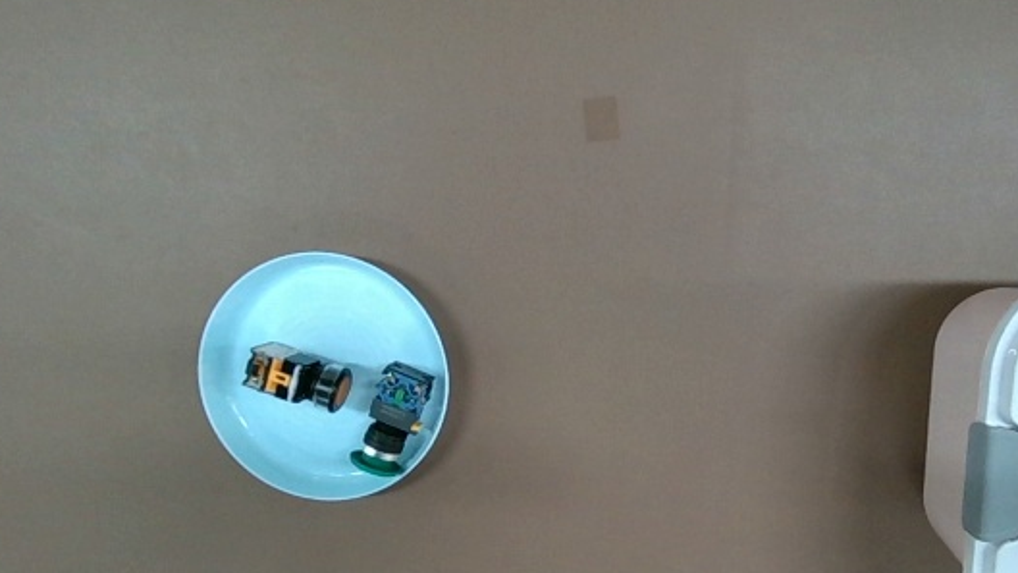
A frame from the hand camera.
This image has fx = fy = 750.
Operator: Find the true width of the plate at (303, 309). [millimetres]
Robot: 185 mm
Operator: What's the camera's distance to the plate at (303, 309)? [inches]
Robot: 21.8 in
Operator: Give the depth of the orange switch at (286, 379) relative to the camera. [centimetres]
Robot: 52.5 cm
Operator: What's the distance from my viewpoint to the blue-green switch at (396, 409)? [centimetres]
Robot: 53.4 cm
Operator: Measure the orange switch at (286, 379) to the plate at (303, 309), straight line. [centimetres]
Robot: 5.8 cm
